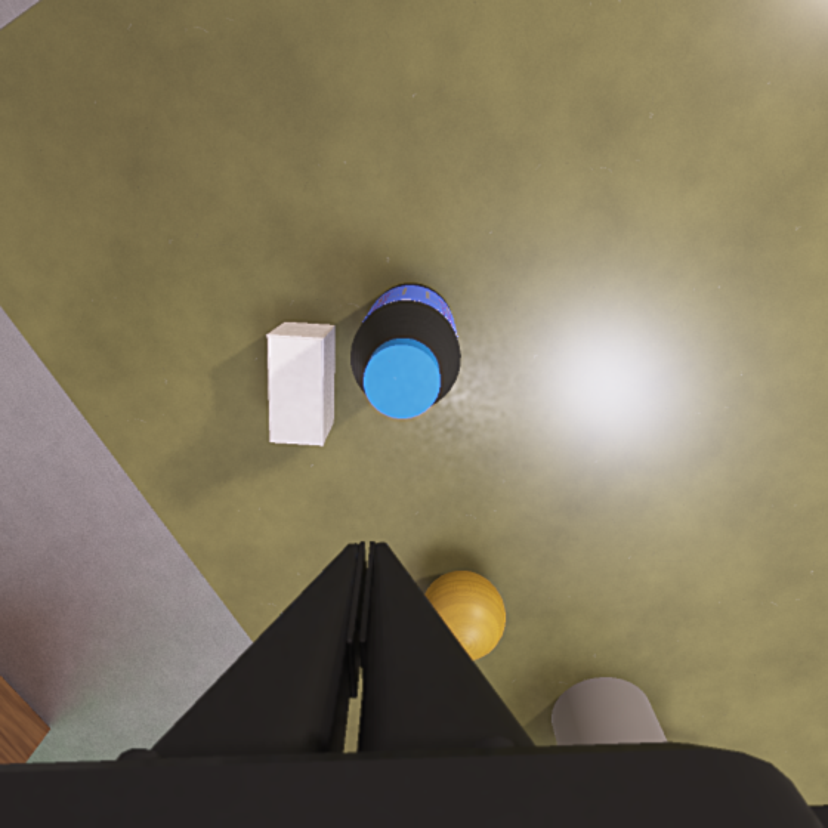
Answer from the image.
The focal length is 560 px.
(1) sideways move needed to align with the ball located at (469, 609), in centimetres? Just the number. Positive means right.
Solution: +4.7
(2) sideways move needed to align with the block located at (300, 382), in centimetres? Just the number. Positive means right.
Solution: -5.0
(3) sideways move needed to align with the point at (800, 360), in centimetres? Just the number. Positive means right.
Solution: +24.9
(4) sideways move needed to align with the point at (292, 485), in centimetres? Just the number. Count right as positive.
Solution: -6.9
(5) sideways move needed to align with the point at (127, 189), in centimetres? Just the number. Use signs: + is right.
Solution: -14.9
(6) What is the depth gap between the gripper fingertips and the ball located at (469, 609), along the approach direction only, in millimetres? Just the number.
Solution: 183
